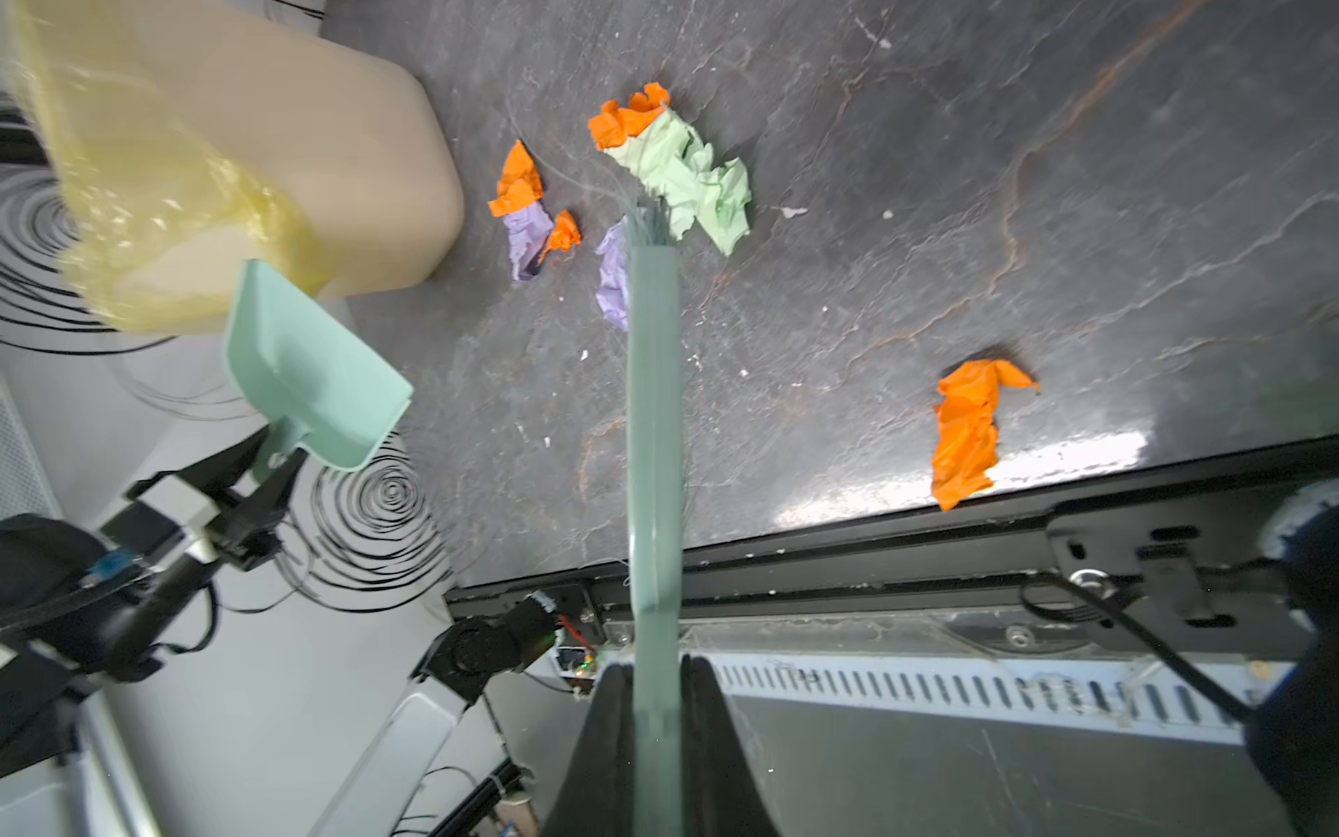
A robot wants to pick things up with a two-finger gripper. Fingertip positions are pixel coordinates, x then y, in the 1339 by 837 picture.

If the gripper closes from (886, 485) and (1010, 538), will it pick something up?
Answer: No

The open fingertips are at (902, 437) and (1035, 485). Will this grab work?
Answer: Yes

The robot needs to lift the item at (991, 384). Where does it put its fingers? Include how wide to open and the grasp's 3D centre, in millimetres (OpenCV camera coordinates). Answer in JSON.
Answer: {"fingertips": [[909, 434], [1031, 472]], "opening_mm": 58, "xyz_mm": [172, 18, 258]}

